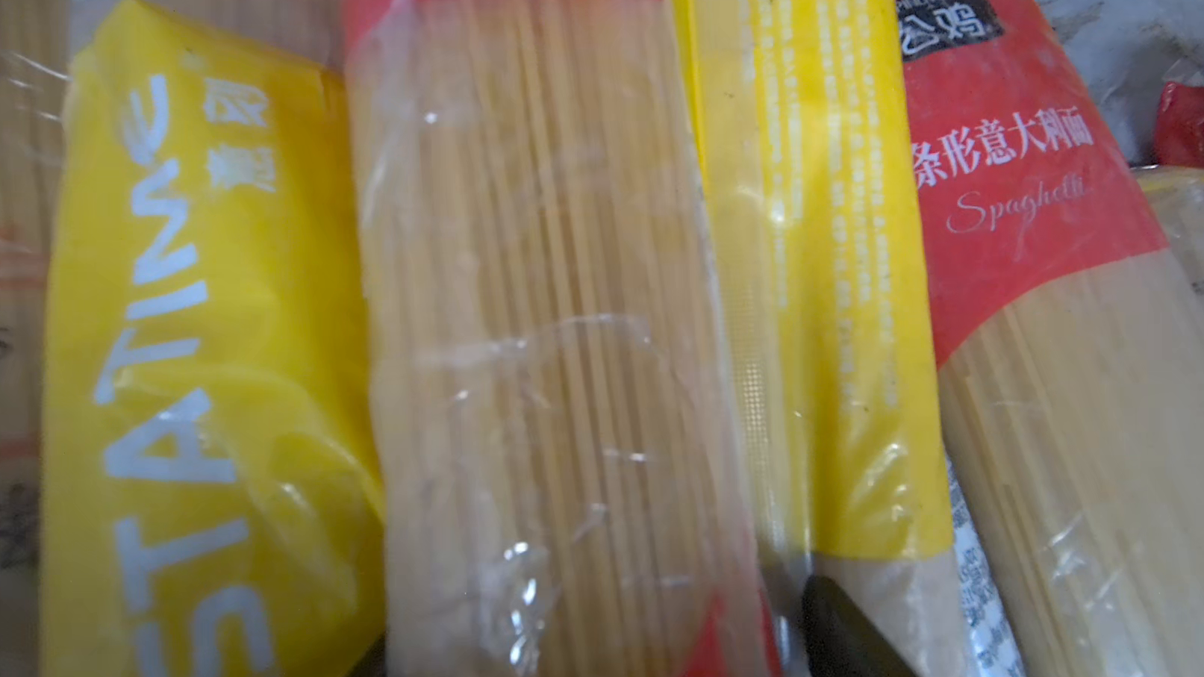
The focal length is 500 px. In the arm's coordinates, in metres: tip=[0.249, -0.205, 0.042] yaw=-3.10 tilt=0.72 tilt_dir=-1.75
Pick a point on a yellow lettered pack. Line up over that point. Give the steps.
Yellow lettered pack: pixel (185, 363)
Where the gripper would land: (633, 621)
Offset right in the image ≈ -0.073 m
Offset up in the image ≈ 0.042 m
Image right, in the arm's axes = (cos(yaw), sin(yaw)) = (cos(-3.10), sin(-3.10)) = (-0.999, -0.042)
Image up, in the arm's axes = (-sin(yaw), cos(yaw)) = (0.042, -0.999)
Move = offset right × image right + offset up × image up = -0.073 × (-0.999, -0.042) + 0.042 × (0.042, -0.999) = (0.075, -0.039) m
Goal = tip + move = (0.249, -0.205) + (0.075, -0.039) = (0.324, -0.244) m
Distance to move = √(0.075² + (-0.039)²) = 0.085 m
Lined up before the move (within 0.02 m)? 0.085 ≥ 0.02, so no
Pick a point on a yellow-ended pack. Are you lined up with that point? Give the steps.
Yellow-ended pack: pixel (805, 248)
Where the gripper would land: (633, 621)
Offset right in the image ≈ 0.027 m
Offset up in the image ≈ 0.062 m
Image right, in the arm's axes = (cos(yaw), sin(yaw)) = (cos(-3.10), sin(-3.10)) = (-0.999, -0.042)
Image up, in the arm's axes = (-sin(yaw), cos(yaw)) = (0.042, -0.999)
Move = offset right × image right + offset up × image up = 0.027 × (-0.999, -0.042) + 0.062 × (0.042, -0.999) = (-0.024, -0.063) m
Goal = tip + move = (0.249, -0.205) + (-0.024, -0.063) = (0.225, -0.268) m
Distance to move = √((-0.024)² + (-0.063)²) = 0.067 m
Lined up (within 0.02 m)? 0.067 ≥ 0.02, so no
